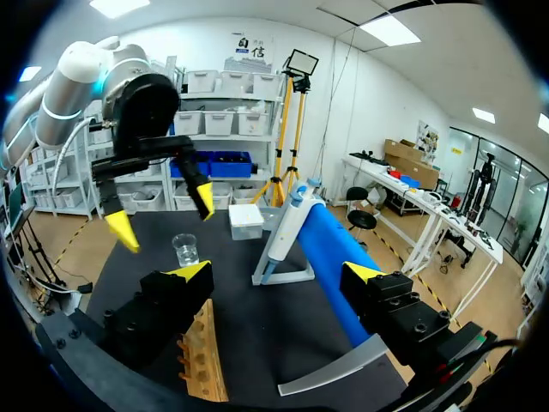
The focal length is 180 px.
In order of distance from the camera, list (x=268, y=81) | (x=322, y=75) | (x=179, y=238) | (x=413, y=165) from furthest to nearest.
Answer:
(x=413, y=165), (x=322, y=75), (x=268, y=81), (x=179, y=238)

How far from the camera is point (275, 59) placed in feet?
5.910

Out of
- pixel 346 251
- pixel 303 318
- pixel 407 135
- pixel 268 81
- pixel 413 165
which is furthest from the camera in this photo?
pixel 407 135

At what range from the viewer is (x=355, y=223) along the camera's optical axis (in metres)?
1.615

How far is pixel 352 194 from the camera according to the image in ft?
5.534

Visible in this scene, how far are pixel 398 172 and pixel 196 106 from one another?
2459mm

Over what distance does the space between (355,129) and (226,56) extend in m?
2.170

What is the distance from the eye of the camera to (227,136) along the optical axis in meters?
1.606

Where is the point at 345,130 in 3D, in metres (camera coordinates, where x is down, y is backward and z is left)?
(-1.082, -2.500, -1.027)

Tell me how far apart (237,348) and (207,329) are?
9.7 cm

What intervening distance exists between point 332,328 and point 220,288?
0.280m

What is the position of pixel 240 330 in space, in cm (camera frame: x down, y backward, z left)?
(26.9, -30.0, 7.8)

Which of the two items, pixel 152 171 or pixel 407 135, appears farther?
pixel 407 135

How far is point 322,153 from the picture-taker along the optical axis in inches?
100.36

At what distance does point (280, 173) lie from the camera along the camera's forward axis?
8.105 ft

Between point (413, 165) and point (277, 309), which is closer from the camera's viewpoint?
point (277, 309)

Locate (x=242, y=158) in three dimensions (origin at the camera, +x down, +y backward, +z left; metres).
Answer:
(-0.493, -2.051, 0.421)

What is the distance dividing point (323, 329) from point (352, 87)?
2946 millimetres

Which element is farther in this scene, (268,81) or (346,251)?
(268,81)

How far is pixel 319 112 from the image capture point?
226.7 cm

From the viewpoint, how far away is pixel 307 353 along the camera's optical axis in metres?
0.260

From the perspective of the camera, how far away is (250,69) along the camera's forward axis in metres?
1.794

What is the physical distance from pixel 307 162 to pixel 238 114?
1.286 meters
